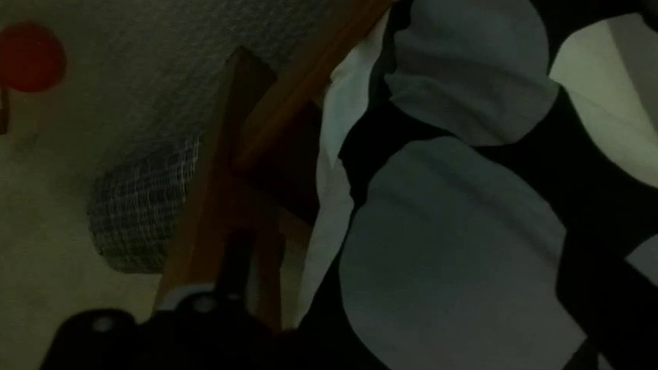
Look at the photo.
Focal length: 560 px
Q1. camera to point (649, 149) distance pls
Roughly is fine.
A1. approx. 0.24 m

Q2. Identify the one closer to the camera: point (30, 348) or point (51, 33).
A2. point (51, 33)

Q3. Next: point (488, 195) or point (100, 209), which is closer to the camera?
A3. point (488, 195)

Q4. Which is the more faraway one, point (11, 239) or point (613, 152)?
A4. point (11, 239)

